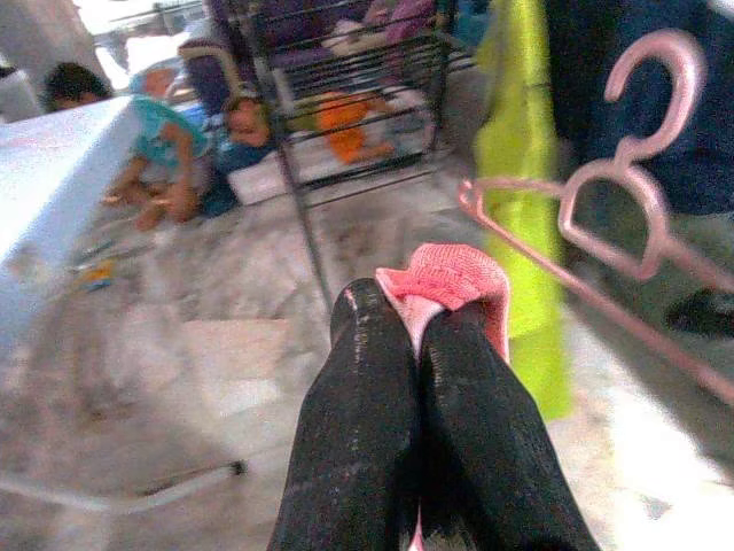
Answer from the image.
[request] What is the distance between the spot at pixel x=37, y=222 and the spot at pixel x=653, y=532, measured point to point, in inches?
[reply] The distance is about 37.0 inches.
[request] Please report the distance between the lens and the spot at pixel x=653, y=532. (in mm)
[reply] About 757 millimeters.
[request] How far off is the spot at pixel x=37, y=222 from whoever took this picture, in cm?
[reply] Depth: 36.2 centimeters.
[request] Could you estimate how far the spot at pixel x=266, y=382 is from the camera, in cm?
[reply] It's about 110.8 centimeters away.
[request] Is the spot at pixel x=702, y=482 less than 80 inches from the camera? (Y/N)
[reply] Y.
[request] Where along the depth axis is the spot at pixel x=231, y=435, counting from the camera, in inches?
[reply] Estimated at 39.7 inches.
